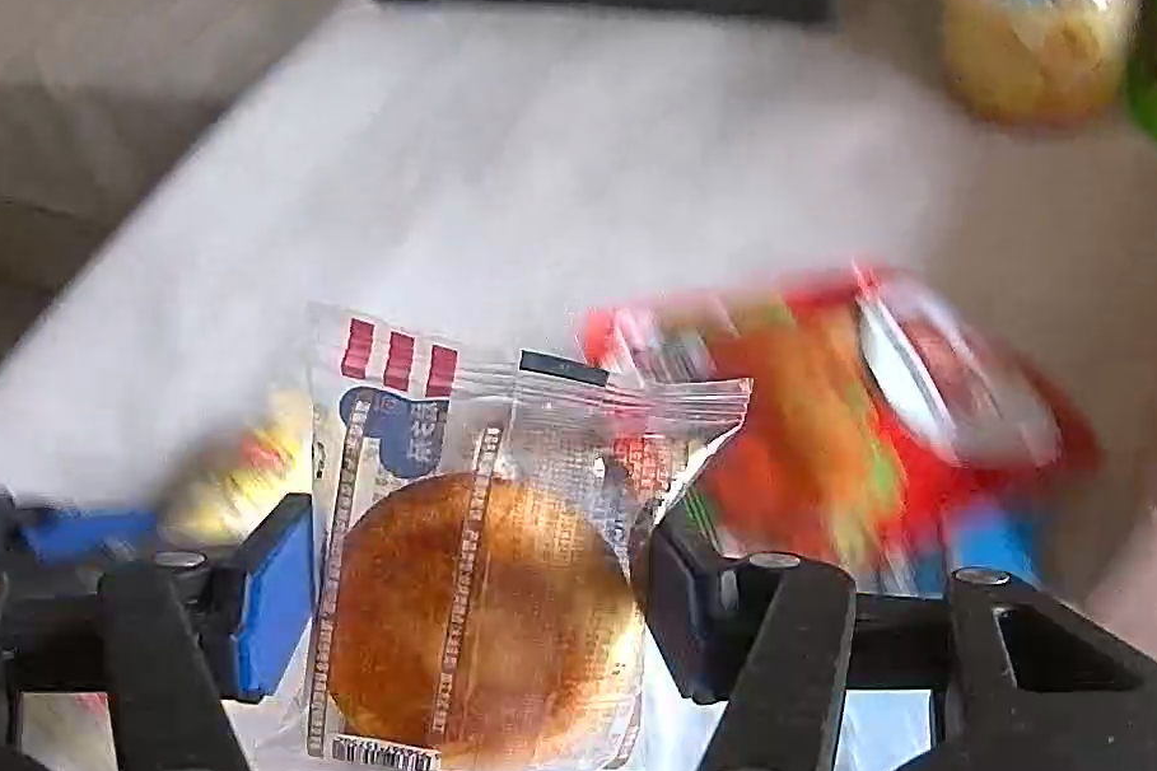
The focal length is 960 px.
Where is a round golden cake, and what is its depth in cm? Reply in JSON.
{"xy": [550, 640], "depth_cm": 11.5}
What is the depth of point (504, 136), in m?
0.384
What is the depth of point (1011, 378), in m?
0.229
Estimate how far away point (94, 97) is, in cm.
72.5
